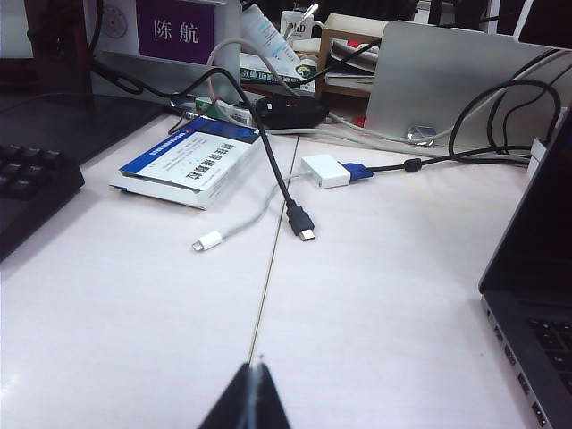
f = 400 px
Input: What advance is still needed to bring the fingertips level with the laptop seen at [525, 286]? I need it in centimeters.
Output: about 19.3 cm
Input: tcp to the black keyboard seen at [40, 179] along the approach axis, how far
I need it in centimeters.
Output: about 26.4 cm
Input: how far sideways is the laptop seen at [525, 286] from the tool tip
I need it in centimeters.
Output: 19.1 cm right
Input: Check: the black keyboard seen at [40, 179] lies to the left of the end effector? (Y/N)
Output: Y
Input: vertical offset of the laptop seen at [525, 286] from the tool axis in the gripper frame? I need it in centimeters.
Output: 12.7 cm down
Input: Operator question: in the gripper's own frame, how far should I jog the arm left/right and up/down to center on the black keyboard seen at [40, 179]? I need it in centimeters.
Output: 21.7 cm left and 6.7 cm down
